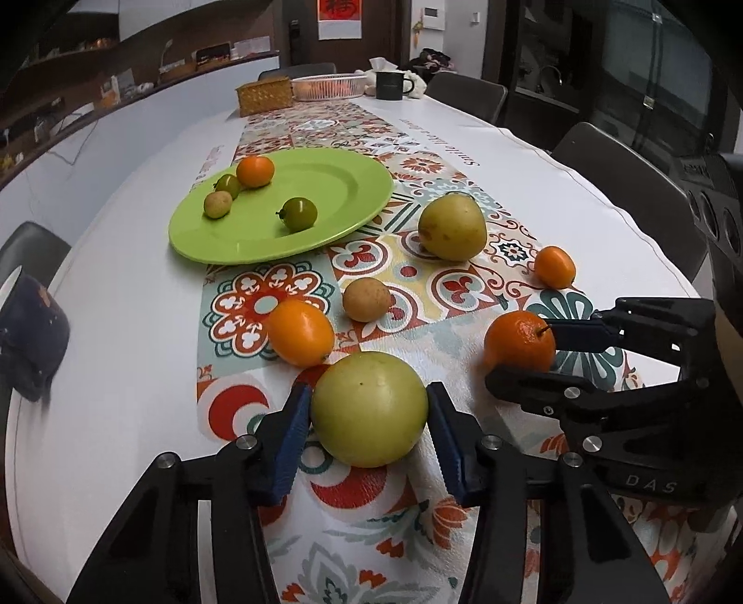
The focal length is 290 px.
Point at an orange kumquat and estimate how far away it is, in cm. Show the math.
Pixel: (301, 332)
Endpoints: (274, 309), (326, 359)
Span in pixels = sqrt((326 - 274)^2 + (359 - 309)^2) = 72 px
Physical span: about 3.6 cm
Depth = focal length * physical span / span in pixels = 290 * 3.6 / 72 = 14.5 cm
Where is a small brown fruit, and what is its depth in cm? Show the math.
Pixel: (367, 299)
Endpoints: (344, 310), (389, 289)
Span in pixels = sqrt((389 - 344)^2 + (310 - 289)^2) = 50 px
Physical span: about 2.7 cm
Depth = focal length * physical span / span in pixels = 290 * 2.7 / 50 = 15.7 cm
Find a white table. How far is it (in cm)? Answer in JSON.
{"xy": [130, 325], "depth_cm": 16.5}
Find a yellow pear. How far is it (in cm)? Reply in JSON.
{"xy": [451, 226], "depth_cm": 17.1}
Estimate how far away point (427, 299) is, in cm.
18.0
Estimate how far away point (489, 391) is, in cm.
13.1
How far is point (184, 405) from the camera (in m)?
0.132
